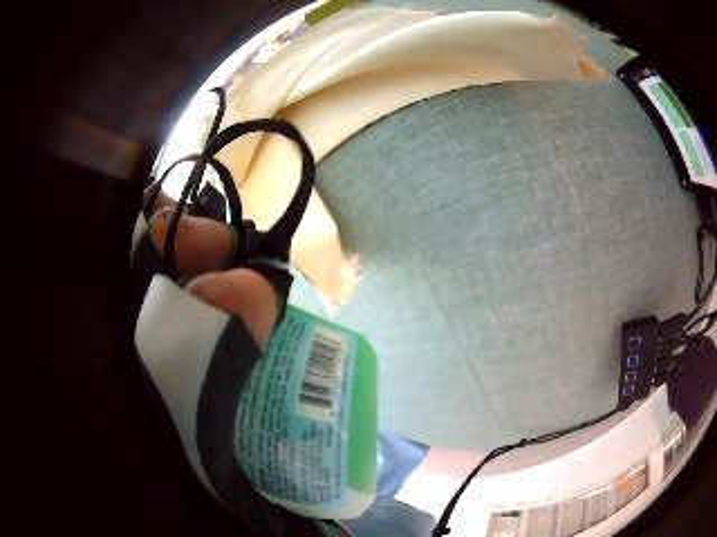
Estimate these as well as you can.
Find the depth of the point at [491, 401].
about 0.155 m

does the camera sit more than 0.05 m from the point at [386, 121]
yes

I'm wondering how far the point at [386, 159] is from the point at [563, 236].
about 0.133 m

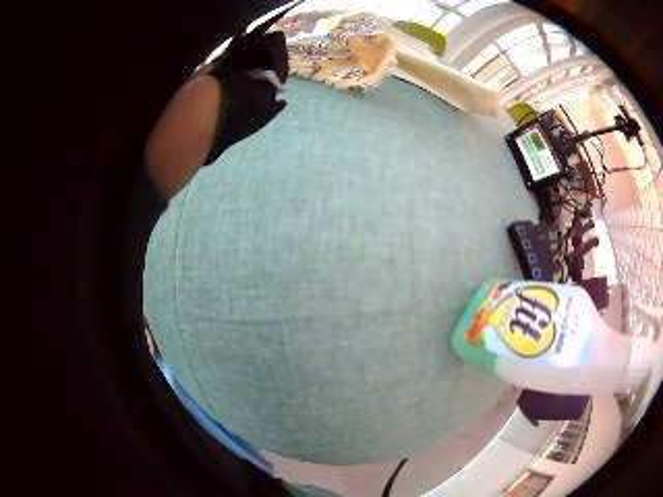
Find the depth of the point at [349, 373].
about 0.103 m

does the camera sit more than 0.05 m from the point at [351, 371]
yes

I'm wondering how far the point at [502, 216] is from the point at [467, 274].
about 0.109 m

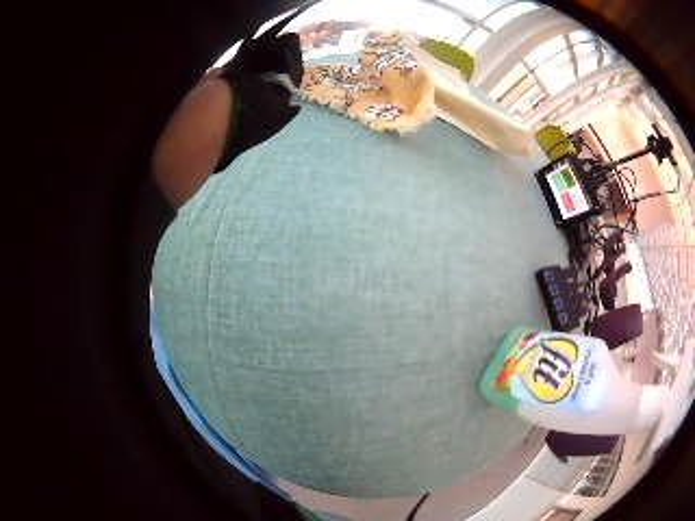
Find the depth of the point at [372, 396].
about 0.110 m

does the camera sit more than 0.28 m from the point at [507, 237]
no

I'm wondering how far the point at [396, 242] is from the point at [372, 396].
about 0.125 m

